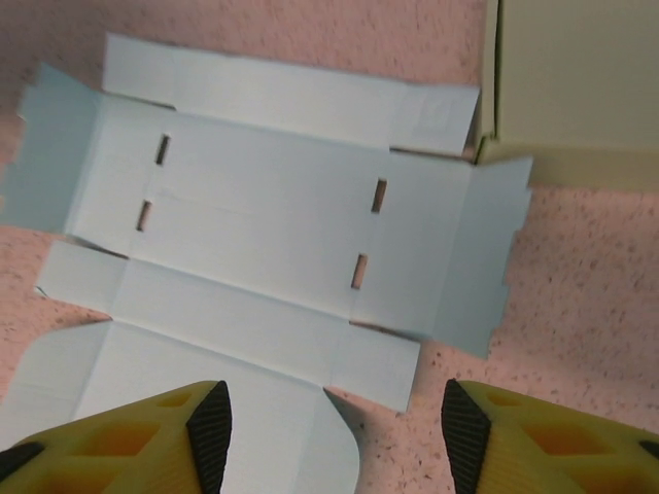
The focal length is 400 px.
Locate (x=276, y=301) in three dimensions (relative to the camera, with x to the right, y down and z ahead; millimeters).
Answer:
(-32, 30, 239)

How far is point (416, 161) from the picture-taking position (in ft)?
0.807

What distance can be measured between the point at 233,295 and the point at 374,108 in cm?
14.6

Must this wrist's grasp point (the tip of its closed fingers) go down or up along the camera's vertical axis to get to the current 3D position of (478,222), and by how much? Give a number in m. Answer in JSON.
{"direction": "up", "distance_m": 0.050}

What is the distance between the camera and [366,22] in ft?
0.900

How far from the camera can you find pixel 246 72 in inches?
10.97

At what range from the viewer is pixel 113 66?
29.0cm

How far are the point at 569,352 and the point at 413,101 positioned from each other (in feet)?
0.547

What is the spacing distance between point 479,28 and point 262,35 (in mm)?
148

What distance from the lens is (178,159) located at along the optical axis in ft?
0.889

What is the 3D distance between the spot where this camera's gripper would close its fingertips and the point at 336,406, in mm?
138

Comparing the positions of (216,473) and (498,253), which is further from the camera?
(498,253)

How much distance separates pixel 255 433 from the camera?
0.224m

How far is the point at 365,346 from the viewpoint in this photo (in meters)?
0.226

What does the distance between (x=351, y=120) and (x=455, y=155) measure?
0.226 feet

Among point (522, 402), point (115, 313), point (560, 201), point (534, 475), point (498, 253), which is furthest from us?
point (115, 313)

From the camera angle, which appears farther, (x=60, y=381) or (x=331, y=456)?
(x=60, y=381)

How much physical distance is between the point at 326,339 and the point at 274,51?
0.652ft

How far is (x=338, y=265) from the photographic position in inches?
9.40

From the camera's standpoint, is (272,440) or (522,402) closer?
(522,402)

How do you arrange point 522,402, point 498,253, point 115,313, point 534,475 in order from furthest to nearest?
1. point 115,313
2. point 498,253
3. point 522,402
4. point 534,475

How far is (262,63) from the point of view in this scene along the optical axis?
279 millimetres

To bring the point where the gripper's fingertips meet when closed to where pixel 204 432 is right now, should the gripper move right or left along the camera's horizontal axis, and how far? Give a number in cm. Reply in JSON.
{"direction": "left", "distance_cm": 2.6}

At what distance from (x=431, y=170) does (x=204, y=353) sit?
0.174 metres

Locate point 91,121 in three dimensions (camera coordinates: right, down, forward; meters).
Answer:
(-0.172, -0.093, 0.286)

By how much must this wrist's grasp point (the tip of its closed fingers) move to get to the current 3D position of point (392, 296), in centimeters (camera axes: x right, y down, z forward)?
(3.4, -0.9, 13.7)

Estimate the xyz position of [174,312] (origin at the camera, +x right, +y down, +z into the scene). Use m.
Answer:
(-0.096, 0.038, 0.247)
